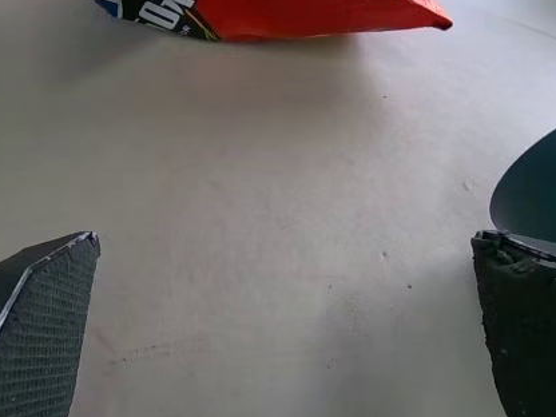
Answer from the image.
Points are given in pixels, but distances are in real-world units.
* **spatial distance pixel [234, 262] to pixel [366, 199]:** 2 inches
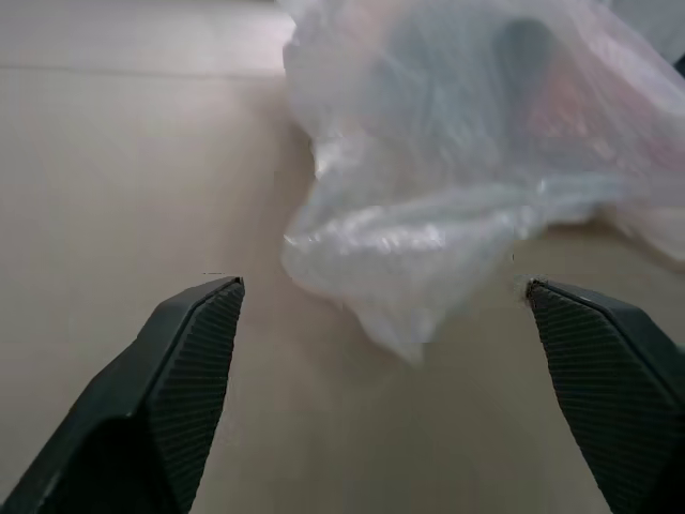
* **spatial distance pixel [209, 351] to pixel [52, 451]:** 1 inch
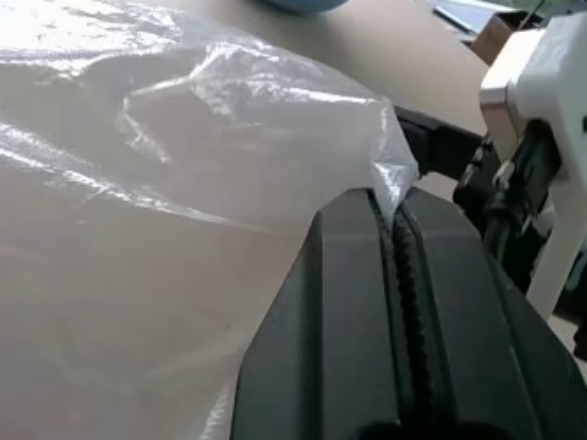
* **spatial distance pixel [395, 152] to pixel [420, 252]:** 1 inch
